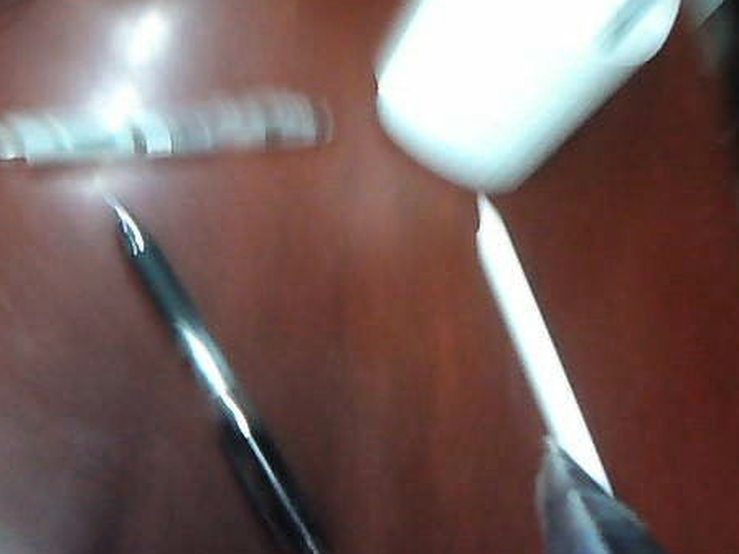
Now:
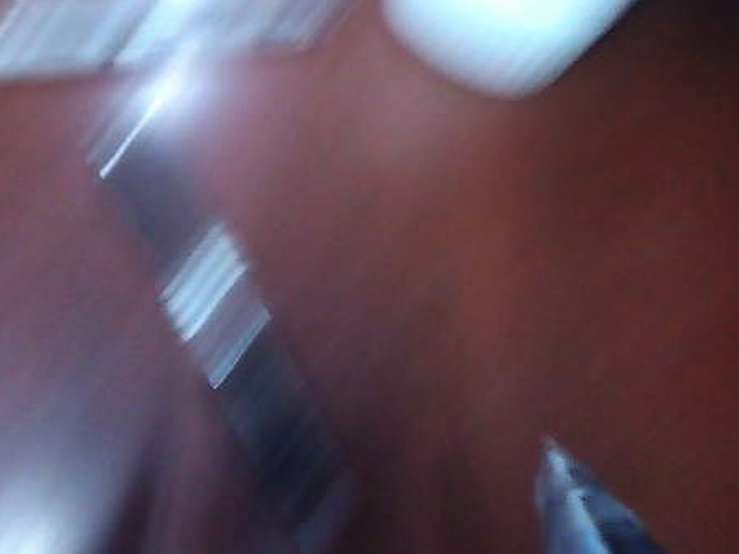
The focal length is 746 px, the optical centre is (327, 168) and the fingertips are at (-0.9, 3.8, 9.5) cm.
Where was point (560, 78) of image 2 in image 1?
[529, 179]
